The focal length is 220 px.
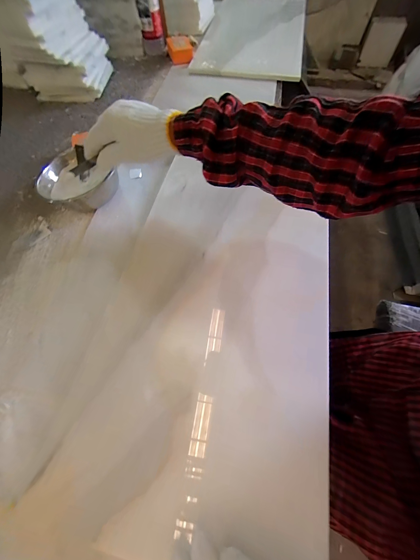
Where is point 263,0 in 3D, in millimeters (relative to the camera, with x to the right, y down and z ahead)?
(245, -1293, 1023)

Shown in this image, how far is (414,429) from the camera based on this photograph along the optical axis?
0.979 feet

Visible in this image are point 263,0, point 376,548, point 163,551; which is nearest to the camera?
point 163,551

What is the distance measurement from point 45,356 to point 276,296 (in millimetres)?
324

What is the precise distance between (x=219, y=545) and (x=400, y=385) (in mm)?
341

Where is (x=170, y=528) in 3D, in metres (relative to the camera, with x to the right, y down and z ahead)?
(-0.038, 0.236, 0.211)

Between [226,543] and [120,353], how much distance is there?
212 mm

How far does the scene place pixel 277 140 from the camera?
23.9 centimetres

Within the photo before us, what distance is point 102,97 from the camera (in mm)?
594

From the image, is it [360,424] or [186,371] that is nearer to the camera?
[186,371]

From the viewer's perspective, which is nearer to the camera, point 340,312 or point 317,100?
point 317,100

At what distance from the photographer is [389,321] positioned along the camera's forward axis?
49.8 centimetres

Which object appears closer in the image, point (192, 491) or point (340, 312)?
point (192, 491)

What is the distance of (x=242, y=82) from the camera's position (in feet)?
1.912

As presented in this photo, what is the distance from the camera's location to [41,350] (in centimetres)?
30.1

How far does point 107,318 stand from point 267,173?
0.937ft

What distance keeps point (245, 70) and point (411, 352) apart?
150.4cm

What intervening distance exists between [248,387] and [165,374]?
0.103 metres

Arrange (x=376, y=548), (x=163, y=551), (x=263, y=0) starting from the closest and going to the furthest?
1. (x=163, y=551)
2. (x=376, y=548)
3. (x=263, y=0)

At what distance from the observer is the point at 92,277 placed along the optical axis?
0.346 m

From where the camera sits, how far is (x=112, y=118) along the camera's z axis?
0.943 feet

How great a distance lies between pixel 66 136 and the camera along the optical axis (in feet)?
1.724

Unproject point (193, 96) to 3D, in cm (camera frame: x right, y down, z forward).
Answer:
(-4.0, -46.1, 55.6)
